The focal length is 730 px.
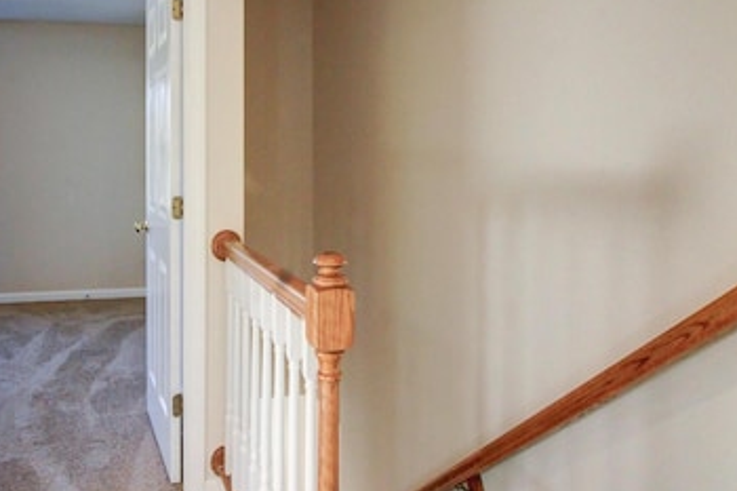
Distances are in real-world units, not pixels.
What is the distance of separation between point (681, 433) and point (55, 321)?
466 cm

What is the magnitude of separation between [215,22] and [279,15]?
248cm

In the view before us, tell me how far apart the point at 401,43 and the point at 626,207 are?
70.6 inches

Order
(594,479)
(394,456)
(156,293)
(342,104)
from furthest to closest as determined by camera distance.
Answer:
(342,104)
(394,456)
(156,293)
(594,479)

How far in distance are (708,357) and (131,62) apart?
5.58m

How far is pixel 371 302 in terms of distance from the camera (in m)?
3.97

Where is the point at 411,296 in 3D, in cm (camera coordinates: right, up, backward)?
(20, -24, -350)

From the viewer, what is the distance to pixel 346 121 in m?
4.32

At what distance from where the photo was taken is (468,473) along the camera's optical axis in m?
2.59

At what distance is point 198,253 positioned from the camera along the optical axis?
8.16 feet

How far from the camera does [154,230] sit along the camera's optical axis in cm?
307

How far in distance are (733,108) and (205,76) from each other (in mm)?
1607

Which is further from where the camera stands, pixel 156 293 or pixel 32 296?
pixel 32 296

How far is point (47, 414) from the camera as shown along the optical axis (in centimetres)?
341

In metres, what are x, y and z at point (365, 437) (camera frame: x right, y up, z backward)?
(-0.03, -1.02, -3.96)

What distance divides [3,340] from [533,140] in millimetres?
3898

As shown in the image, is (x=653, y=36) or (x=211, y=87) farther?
(x=211, y=87)

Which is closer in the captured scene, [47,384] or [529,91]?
[529,91]

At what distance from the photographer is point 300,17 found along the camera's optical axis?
4867mm

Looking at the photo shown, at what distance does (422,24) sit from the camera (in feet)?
10.8

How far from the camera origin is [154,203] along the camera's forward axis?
3079mm

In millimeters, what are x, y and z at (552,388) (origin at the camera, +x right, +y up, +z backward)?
(584, -455, -2402)

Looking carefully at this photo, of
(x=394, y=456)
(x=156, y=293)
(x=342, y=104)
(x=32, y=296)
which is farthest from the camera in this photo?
(x=32, y=296)
